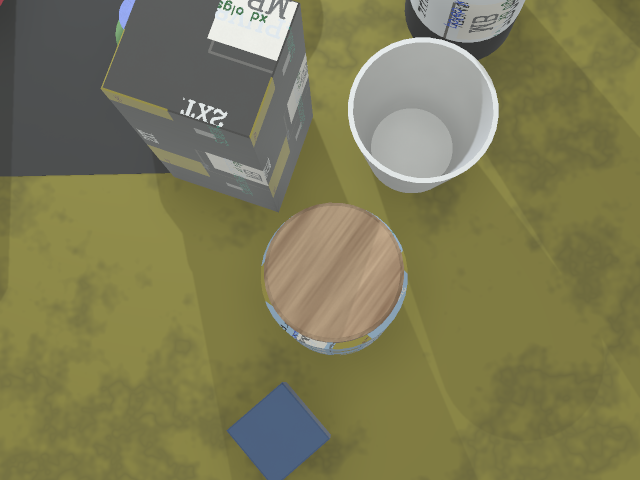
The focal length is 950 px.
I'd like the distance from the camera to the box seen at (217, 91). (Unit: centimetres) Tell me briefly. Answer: It's about 45.0 centimeters away.
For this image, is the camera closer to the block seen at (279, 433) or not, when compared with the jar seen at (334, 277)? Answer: No.
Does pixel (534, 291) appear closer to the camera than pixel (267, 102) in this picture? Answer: No.
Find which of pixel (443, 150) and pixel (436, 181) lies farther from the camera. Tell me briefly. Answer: Pixel (443, 150), it's more distant.
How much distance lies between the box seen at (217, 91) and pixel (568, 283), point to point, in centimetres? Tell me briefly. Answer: Somewhere around 29.7 centimeters.
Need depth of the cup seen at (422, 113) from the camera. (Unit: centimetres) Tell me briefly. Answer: The depth is 64.7 centimeters.
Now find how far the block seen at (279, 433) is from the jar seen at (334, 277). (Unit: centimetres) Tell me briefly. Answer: Estimated: 13.7 centimeters.
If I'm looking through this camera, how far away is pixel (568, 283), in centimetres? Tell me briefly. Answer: Close to 63.2 centimeters.
